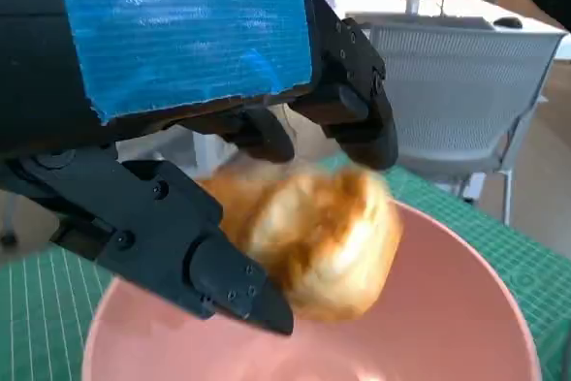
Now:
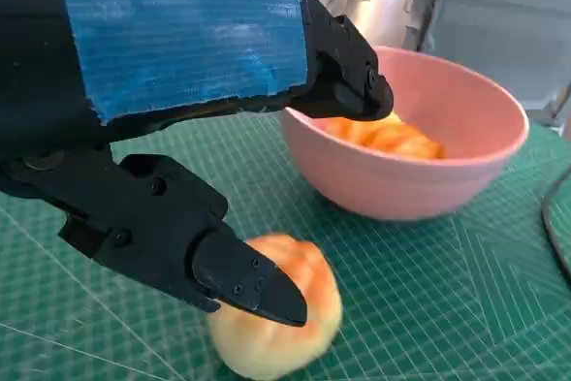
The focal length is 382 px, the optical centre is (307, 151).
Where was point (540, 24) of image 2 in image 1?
[470, 74]
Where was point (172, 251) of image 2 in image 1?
on the gripper
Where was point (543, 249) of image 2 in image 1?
out of view
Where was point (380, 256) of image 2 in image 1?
out of view
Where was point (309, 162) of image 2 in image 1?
out of view
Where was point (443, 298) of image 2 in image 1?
out of view
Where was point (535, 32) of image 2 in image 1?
[467, 81]
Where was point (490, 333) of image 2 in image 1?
out of view
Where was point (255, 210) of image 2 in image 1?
out of view
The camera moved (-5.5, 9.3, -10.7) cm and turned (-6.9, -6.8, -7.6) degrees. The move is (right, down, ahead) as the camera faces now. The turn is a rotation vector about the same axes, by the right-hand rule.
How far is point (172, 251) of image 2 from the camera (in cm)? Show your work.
Same point in image 1: it moves with the camera, so can't triangulate
Estimated depth ~ 8.4 cm
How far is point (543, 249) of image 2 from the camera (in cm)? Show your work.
Same point in image 1: out of view, so can't triangulate
Estimated depth ~ 29.8 cm
